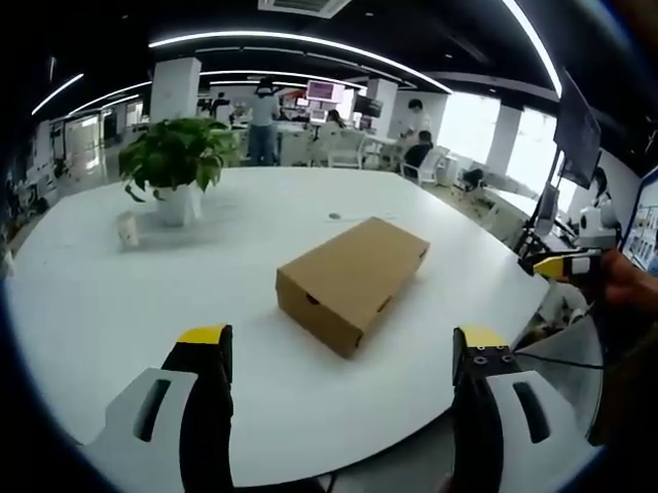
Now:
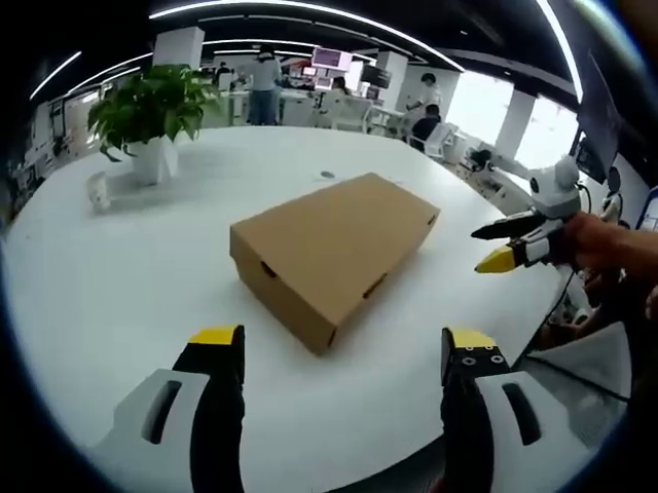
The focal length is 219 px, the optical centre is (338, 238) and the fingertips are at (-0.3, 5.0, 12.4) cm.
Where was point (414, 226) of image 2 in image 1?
[409, 259]
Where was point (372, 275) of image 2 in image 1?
[382, 296]
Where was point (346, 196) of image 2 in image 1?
[358, 241]
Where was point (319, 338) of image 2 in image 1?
[347, 344]
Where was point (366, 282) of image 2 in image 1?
[378, 302]
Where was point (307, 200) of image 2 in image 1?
[330, 247]
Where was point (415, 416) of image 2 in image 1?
[424, 396]
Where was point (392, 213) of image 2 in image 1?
[392, 251]
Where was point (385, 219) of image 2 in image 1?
[387, 257]
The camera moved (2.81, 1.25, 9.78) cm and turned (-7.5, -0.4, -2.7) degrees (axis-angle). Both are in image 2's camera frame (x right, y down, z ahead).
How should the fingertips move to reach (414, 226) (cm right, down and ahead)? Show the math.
Match in image 1: (409, 259)
Lens distortion: small
Corrected for the turn = (409, 259) rotated by (7.5, 0.4, 2.7) degrees = (410, 234)
Disparity in y = 234 - 226 = 8 px, too small to triangulate
Depth by eye ≈ 29.3 cm
Right of the camera ≈ 10.7 cm
Down from the camera ≈ -1.7 cm
From the fingertips = (right, down, depth) - fingertips = (10.7, -1.7, 29.3) - (-0.3, 5.0, 12.4) = (11.0, -6.7, 16.9) cm
Between the fingers? no
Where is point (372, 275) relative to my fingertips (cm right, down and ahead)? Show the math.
Match in image 1: (382, 296)
Lens distortion: small
Corrected for the turn = (382, 296) rotated by (7.5, 0.4, 2.7) degrees = (380, 268)
Disparity in x = 380 - 372 = 8 px, too small to triangulate
Depth by eye ≈ 20.8 cm
Right of the camera = (x - centre x) * depth / focal length = (372 - 338) * 20.8 / 219 = 3.2 cm
Down from the camera = (y - centre y) * depth / focal length = (275 - 238) * 20.8 / 219 = 3.5 cm
From the fingertips = (right, down, depth) - fingertips = (3.2, 3.5, 20.8) - (-0.3, 5.0, 12.4) = (3.5, -1.5, 8.4) cm
Between the fingers? no
